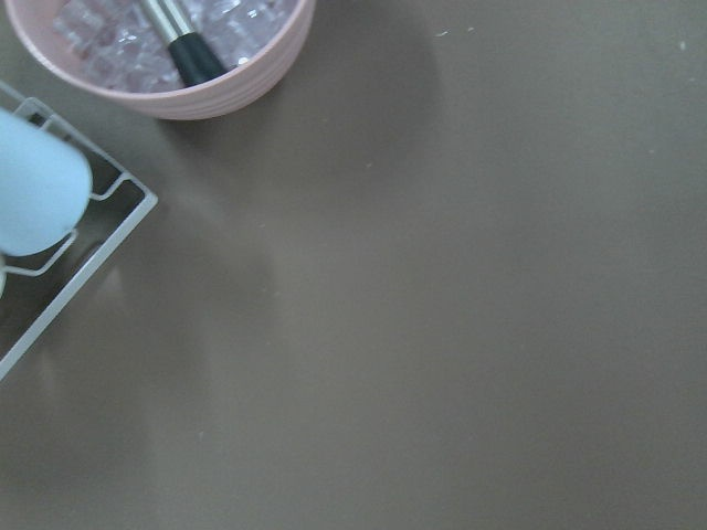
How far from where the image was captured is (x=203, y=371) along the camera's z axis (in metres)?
0.36

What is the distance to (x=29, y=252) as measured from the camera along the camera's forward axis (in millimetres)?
294

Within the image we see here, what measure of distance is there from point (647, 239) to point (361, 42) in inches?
9.94

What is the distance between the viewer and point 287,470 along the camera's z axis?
34.2cm

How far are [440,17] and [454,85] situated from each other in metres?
0.06

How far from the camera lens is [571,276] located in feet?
1.16

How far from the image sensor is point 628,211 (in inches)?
14.09

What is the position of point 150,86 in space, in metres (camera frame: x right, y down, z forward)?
(-0.137, -0.122, 0.345)

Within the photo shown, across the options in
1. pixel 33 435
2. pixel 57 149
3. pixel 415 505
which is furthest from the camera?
pixel 33 435

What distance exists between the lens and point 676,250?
351mm

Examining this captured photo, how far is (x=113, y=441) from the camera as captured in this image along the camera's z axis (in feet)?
1.16

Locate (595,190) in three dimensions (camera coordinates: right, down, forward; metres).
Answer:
(0.170, -0.055, 0.362)

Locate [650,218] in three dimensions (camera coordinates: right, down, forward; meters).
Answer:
(0.206, -0.035, 0.356)

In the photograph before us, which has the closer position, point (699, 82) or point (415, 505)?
point (415, 505)

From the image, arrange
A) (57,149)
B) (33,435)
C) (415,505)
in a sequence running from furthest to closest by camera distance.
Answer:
(33,435) > (415,505) > (57,149)

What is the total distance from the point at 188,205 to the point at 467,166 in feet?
0.68

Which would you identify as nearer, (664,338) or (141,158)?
(664,338)

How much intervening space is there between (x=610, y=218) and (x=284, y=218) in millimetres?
230

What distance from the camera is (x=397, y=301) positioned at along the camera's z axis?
0.36 metres

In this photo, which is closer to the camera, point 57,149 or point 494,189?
point 57,149

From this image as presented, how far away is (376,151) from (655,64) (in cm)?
21.5

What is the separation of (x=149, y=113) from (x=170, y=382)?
180 mm

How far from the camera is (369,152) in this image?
1.240 feet
